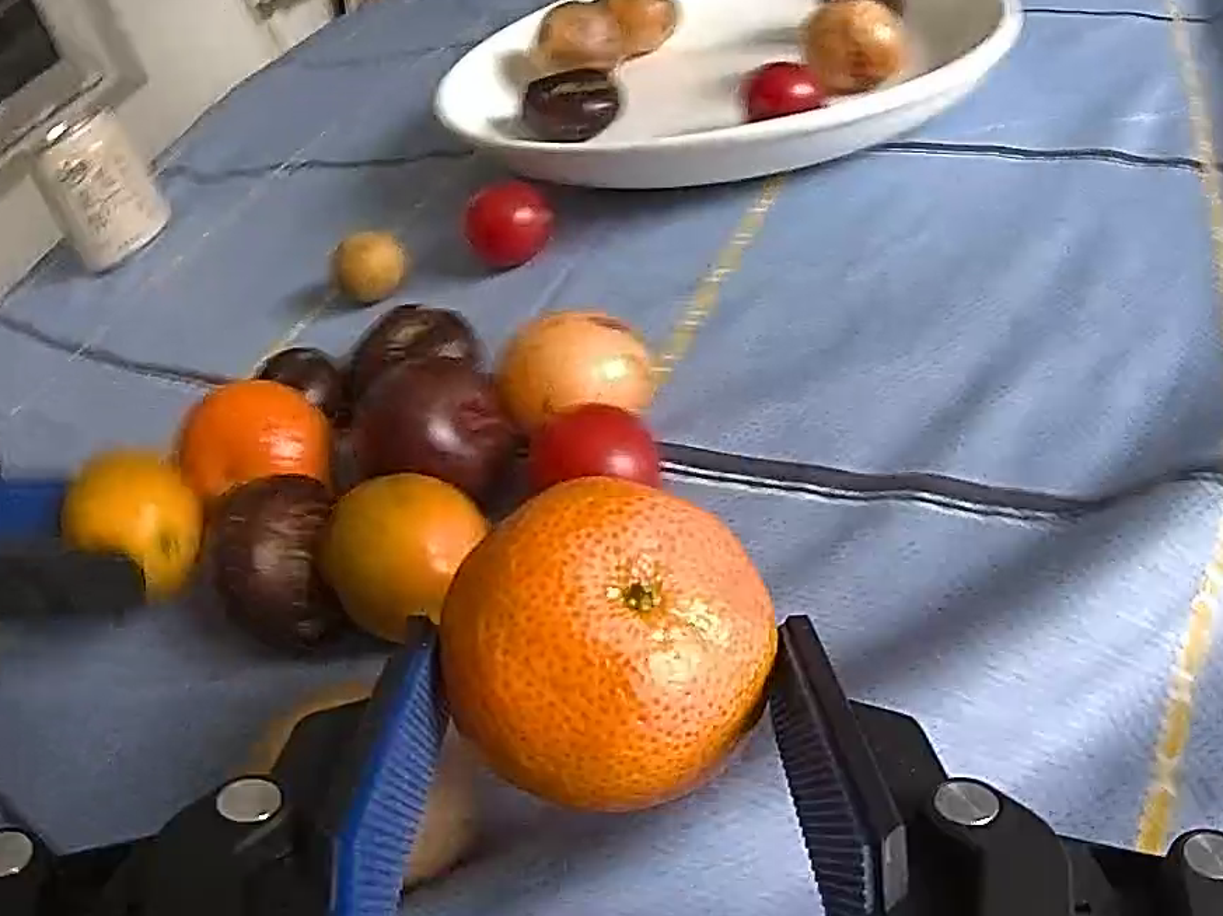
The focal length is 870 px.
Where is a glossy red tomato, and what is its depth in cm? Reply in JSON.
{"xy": [509, 220], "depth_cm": 28.9}
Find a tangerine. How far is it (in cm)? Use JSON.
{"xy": [610, 630], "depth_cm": 10.4}
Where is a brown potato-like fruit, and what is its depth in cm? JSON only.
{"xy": [852, 37], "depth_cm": 30.5}
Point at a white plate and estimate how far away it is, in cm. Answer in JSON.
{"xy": [734, 4], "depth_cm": 43.1}
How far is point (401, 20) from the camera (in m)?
0.676
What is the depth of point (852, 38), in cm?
30.5
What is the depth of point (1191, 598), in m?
0.137
